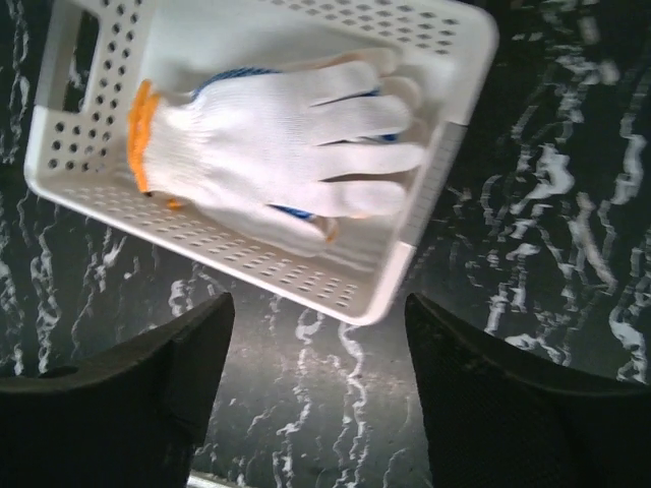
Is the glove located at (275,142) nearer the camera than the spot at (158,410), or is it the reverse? The spot at (158,410) sits closer.
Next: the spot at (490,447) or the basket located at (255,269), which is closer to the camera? The spot at (490,447), it seems.
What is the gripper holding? The gripper isn't holding anything.
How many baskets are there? There is one basket.
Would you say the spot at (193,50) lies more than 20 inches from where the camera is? no
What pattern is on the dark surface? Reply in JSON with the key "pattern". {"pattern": "white marble-like veins"}
